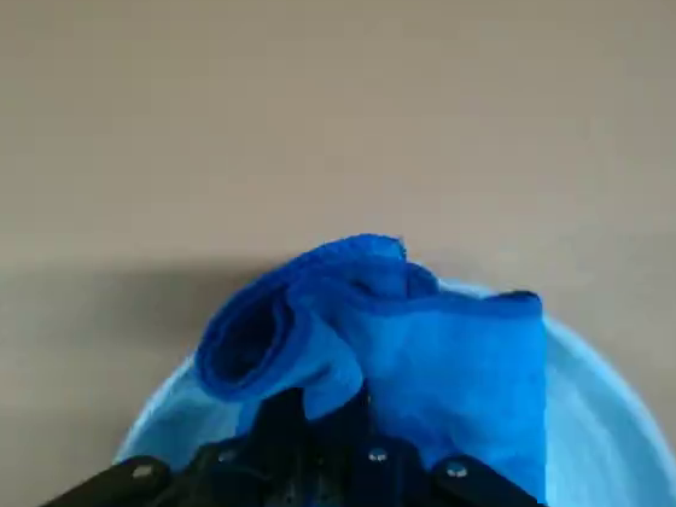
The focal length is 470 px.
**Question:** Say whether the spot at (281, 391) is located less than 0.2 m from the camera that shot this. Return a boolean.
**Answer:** True

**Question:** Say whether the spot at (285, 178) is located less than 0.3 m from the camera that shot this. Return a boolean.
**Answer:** True

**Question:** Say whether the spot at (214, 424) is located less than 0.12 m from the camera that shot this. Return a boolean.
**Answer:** False

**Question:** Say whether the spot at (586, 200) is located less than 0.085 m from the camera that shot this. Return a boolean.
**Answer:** False

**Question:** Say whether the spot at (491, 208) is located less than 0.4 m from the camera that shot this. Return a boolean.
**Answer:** True

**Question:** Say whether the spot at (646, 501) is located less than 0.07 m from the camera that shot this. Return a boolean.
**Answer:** False

